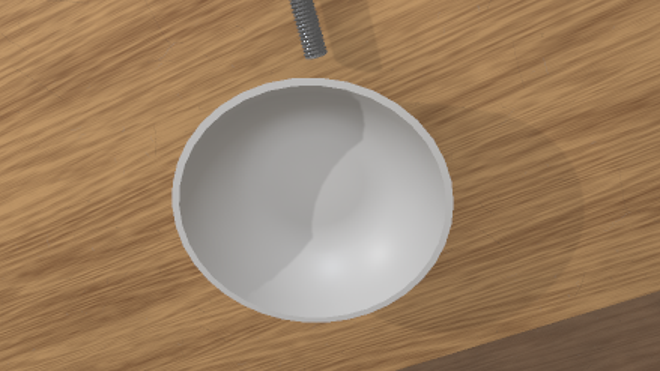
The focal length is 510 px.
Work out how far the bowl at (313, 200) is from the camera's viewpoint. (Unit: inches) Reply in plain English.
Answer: In camera coordinates, the bowl at (313, 200) has a depth of 10 inches.
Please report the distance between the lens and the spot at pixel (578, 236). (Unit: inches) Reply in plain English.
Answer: The camera depth at the spot at pixel (578, 236) is 10 inches.
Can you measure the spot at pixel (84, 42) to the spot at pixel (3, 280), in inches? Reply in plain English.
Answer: The real-world distance between the spot at pixel (84, 42) and the spot at pixel (3, 280) is approximately 6 inches.
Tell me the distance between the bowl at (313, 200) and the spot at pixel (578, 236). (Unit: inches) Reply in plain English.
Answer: The distance from the bowl at (313, 200) to the spot at pixel (578, 236) is 5 inches.
